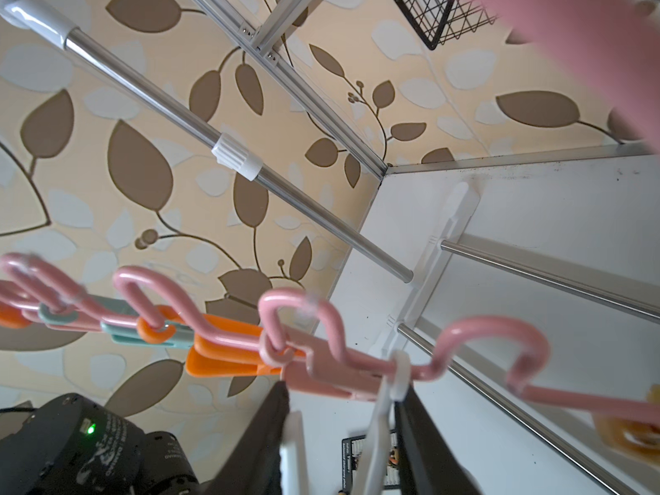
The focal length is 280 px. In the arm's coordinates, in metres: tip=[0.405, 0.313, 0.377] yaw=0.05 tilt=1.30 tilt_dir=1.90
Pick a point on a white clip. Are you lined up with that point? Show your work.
White clip: at (233, 155)
Where the gripper would land if lowered vertically: (590, 472)
Gap right in the image ≈ -0.126 m
Gap up in the image ≈ 0.231 m
Image right, in the arm's axes = (cos(yaw), sin(yaw)) = (cos(0.05), sin(0.05)) = (0.999, 0.050)
Image up, in the arm's axes = (-sin(yaw), cos(yaw)) = (-0.050, 0.999)
Move = gap right × image right + gap up × image up = -0.126 × (0.999, 0.050) + 0.231 × (-0.050, 0.999) = (-0.137, 0.224) m
New position = tip + move = (0.405, 0.313) + (-0.137, 0.224) = (0.268, 0.537) m
Distance to move = √((-0.137)² + 0.224²) = 0.263 m
Lined up (within 0.02 m)? 0.263 ≥ 0.02, so no
